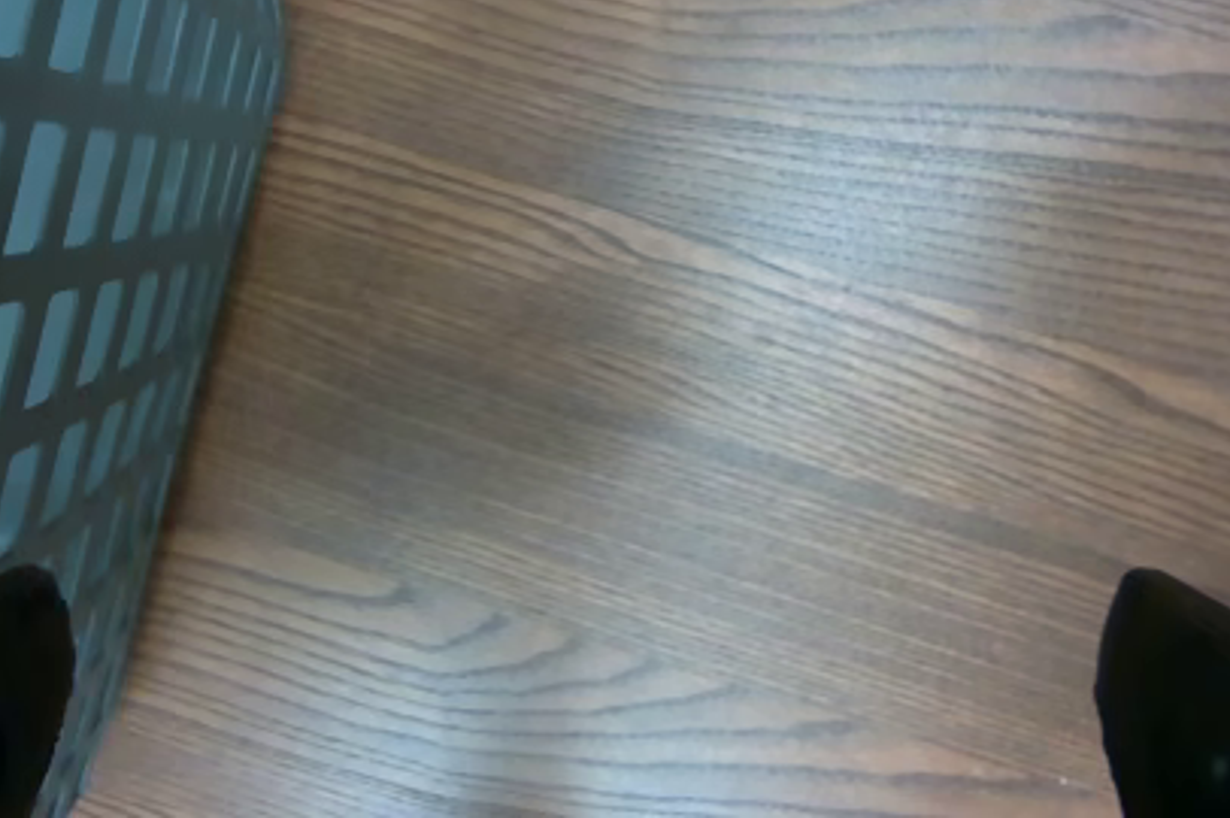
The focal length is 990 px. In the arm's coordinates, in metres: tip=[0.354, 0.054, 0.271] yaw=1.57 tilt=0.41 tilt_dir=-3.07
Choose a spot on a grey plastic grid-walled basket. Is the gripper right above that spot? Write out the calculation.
Grey plastic grid-walled basket: pixel (28, 134)
Going straight down, the gripper lands at: (587, 332)
Offset right in the picture: about -0.102 m
Offset up in the picture: about 0.055 m
Picture right, in the arm's axes = (cos(yaw), sin(yaw)) = (cos(1.57), sin(1.57)) = (0.001, 1.000)
Picture up, in the arm's axes = (-sin(yaw), cos(yaw)) = (-1.000, 0.001)
Move = offset right * picture right + offset up * picture up = -0.102 * (0.001, 1.000) + 0.055 * (-1.000, 0.001) = (-0.055, -0.102) m
New position = tip + move = (0.354, 0.054) + (-0.055, -0.102) = (0.299, -0.048) m
Length of the move = sqrt((-0.055)^2 + (-0.102)^2) = 0.116 m
Lined up (within 0.02 m)? 0.116 >= 0.02, so no
